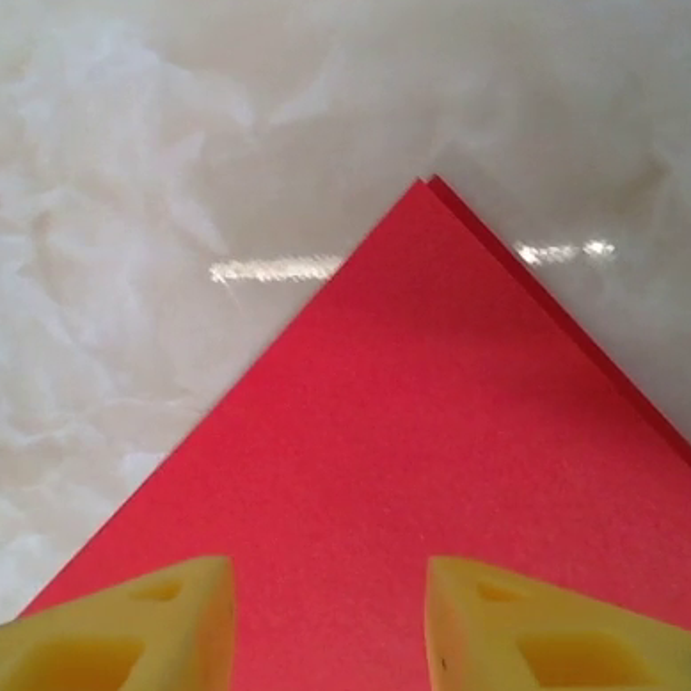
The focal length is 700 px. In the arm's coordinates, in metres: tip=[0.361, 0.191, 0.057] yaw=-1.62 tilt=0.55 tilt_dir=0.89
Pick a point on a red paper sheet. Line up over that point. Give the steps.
Red paper sheet: at (430, 414)
Where the gripper would land: (440, 475)
Offset right in the picture: about -0.002 m
Offset up in the picture: about 0.012 m
Picture right, in the arm's axes = (cos(yaw), sin(yaw)) = (cos(-1.62), sin(-1.62)) = (-0.049, -0.999)
Picture up, in the arm's axes = (-sin(yaw), cos(yaw)) = (0.999, -0.049)
Move = offset right * picture right + offset up * picture up = -0.002 * (-0.049, -0.999) + 0.012 * (0.999, -0.049) = (0.012, 0.001) m
Goal = tip + move = (0.361, 0.191) + (0.012, 0.001) = (0.373, 0.192) m
Distance to move = sqrt(0.012^2 + 0.001^2) = 0.012 m
Lined up before moving (within 0.02 m)? 0.012 < 0.02, so yes
